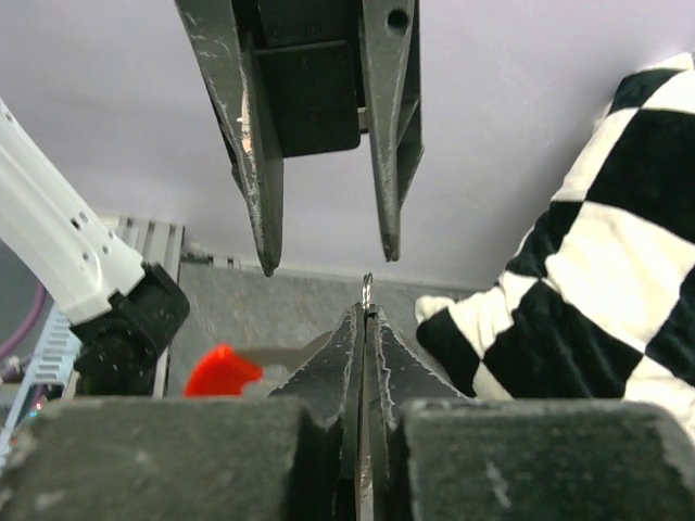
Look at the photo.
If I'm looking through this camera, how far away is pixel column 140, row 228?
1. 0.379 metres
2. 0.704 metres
2

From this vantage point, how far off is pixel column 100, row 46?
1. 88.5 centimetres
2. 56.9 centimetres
2

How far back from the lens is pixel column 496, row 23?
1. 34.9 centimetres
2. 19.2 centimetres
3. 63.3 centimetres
3

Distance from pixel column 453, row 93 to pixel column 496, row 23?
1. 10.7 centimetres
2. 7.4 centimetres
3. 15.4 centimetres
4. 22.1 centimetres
1

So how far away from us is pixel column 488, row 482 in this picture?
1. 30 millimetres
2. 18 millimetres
1

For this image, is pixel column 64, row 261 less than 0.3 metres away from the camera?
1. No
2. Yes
1

